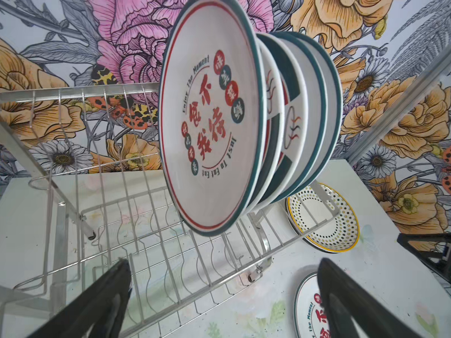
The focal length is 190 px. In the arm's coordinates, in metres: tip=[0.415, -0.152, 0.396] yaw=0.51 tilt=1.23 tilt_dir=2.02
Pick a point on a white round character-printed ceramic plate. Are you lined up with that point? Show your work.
White round character-printed ceramic plate: pixel (274, 85)
Going straight down, the gripper lands at: (185, 335)
Gap right in the image ≈ 0.028 m
Gap up in the image ≈ 0.103 m
Image right, in the arm's axes = (cos(yaw), sin(yaw)) = (cos(0.51), sin(0.51)) = (0.873, 0.488)
Image up, in the arm's axes = (-sin(yaw), cos(yaw)) = (-0.488, 0.873)
Move = gap right × image right + gap up × image up = 0.028 × (0.873, 0.488) + 0.103 × (-0.488, 0.873) = (-0.026, 0.104) m
Goal = tip + move = (0.415, -0.152) + (-0.026, 0.104) = (0.389, -0.048) m
Length of the move = √((-0.026)² + 0.104²) = 0.107 m
Lined up (within 0.02 m)? 0.107 ≥ 0.02, so no
